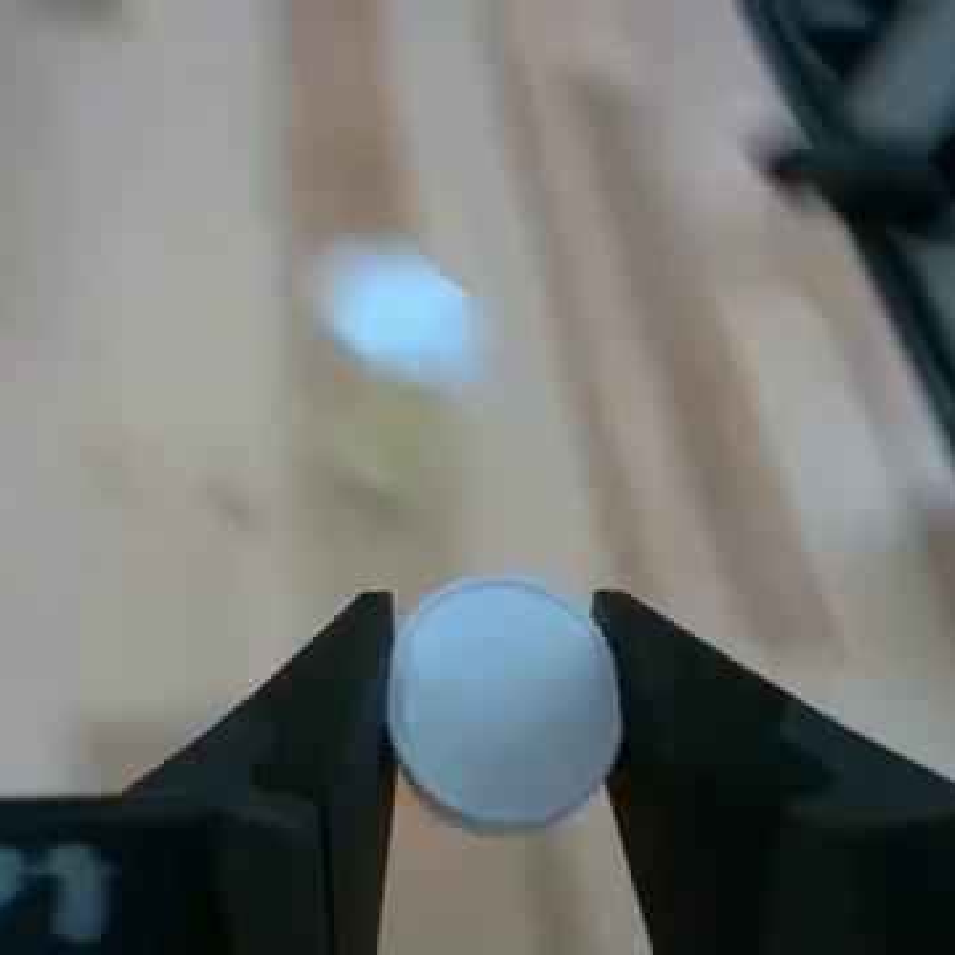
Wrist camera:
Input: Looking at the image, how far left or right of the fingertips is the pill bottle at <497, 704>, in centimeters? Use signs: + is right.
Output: -0.3
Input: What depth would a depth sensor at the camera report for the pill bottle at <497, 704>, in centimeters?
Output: 8.8
